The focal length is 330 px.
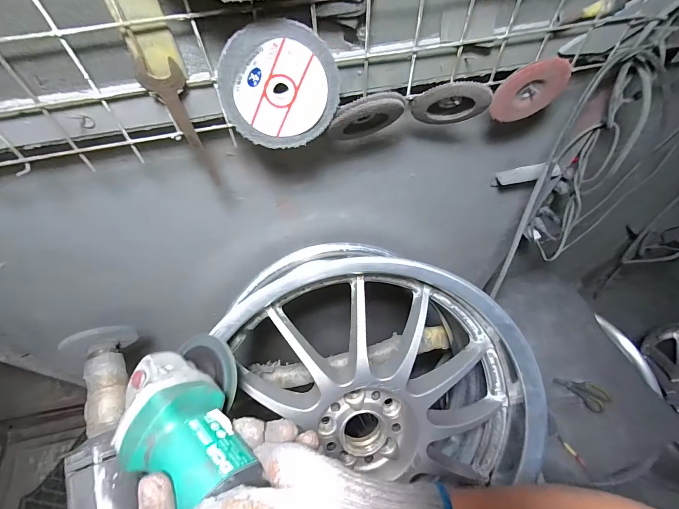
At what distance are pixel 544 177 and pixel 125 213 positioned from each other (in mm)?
665

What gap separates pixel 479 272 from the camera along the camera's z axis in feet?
2.879

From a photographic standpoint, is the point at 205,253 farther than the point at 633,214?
No

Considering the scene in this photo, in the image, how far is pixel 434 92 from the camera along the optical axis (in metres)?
0.381

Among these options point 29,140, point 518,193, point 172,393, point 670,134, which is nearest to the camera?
point 172,393

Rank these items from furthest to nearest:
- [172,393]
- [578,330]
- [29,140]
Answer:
[578,330], [29,140], [172,393]

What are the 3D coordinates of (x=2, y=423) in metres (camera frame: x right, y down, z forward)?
(-1.118, 0.563, 1.107)

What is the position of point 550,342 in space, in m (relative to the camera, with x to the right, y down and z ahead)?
(0.602, 0.252, 0.952)

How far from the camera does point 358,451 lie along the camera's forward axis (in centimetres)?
44.0

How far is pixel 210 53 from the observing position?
0.321 metres

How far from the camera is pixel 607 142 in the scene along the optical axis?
55.2 centimetres

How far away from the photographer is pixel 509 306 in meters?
1.009

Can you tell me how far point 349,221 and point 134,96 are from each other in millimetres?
400

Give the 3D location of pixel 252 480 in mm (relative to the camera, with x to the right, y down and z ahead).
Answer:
(-61, 159, 235)

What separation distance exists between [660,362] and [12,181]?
5.168 feet

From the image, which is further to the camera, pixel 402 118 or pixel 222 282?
pixel 222 282

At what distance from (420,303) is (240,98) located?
1.051ft

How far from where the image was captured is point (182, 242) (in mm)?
633

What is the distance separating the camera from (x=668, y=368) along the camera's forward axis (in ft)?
3.331

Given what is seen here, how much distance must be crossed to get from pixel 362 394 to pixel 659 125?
1.862 ft

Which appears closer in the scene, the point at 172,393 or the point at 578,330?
the point at 172,393

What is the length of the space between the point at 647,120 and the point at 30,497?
181.1cm

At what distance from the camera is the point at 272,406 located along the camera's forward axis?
39.9 centimetres
